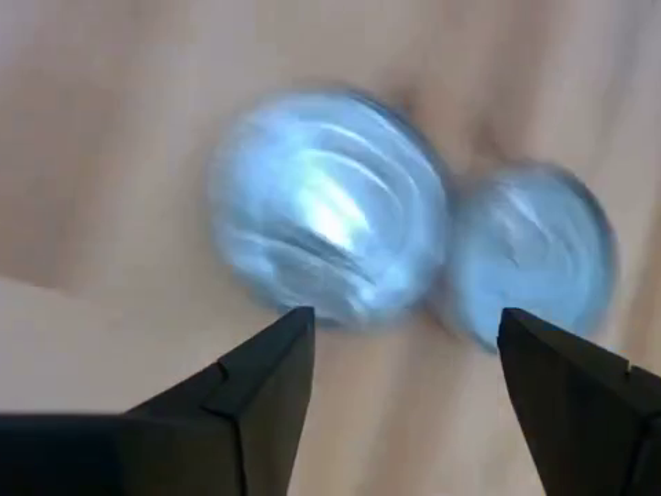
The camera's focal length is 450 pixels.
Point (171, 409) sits 6.2 centimetres from the camera.
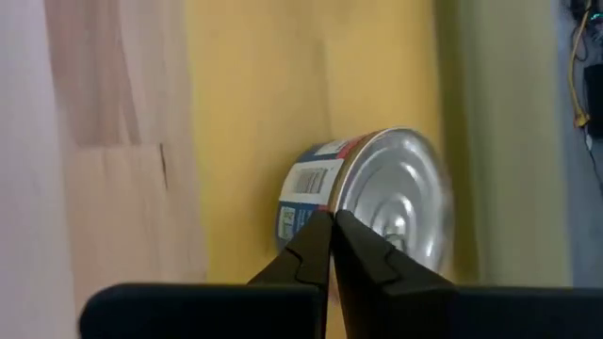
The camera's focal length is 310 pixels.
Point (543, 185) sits 17.0 centimetres from the camera.
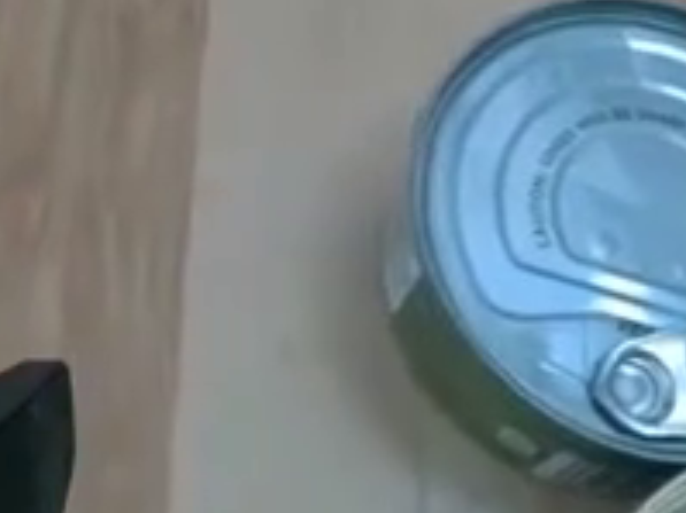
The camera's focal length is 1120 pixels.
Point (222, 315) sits 20.5 centimetres from the camera.
